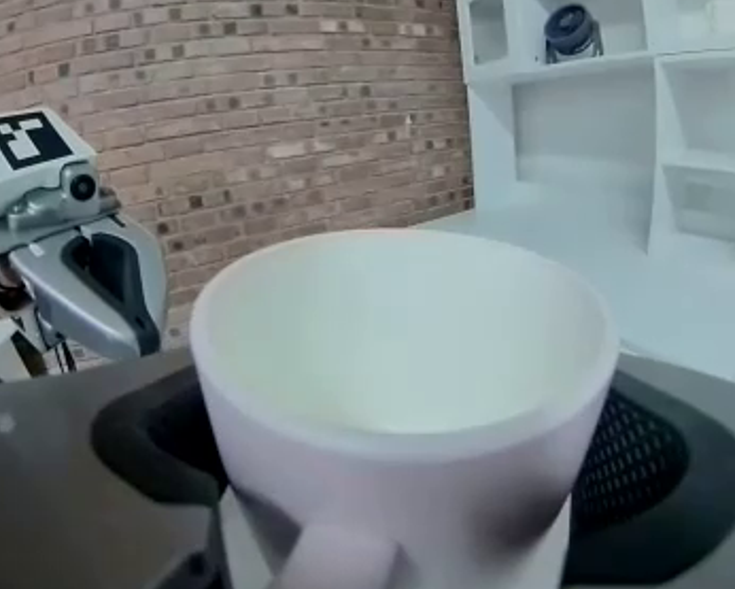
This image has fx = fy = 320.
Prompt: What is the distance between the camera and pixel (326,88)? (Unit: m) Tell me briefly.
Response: I'd say 0.934 metres.

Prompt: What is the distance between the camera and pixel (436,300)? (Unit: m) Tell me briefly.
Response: I'd say 0.120 metres.

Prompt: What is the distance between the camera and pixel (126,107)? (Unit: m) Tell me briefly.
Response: I'd say 0.737 metres.

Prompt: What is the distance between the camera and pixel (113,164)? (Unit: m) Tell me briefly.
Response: I'd say 0.797 metres.

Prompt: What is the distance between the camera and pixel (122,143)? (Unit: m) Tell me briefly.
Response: I'd say 0.779 metres.

